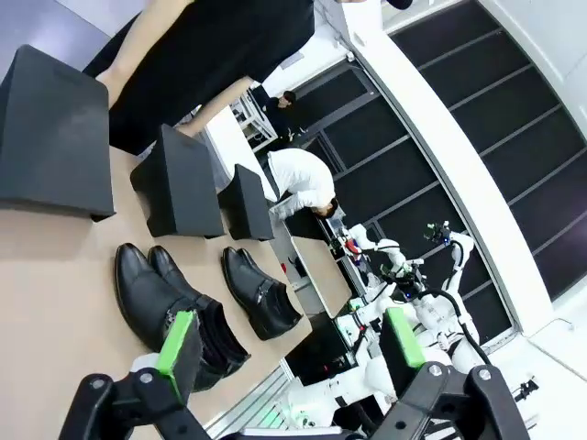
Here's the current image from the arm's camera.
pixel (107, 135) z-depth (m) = 0.49
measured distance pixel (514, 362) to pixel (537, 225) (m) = 1.84
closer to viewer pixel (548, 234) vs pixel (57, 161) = pixel (57, 161)
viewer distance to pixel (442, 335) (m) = 1.09
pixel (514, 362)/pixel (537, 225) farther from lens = pixel (537, 225)
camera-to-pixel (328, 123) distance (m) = 5.11
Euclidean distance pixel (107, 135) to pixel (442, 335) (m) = 1.19
